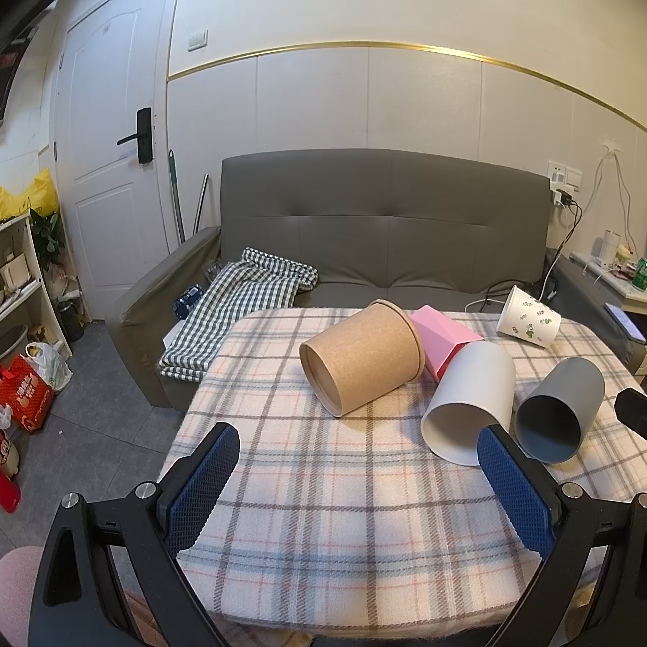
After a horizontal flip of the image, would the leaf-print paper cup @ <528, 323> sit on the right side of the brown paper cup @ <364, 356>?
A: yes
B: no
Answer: B
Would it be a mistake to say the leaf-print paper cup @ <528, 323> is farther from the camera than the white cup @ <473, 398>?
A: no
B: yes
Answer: A
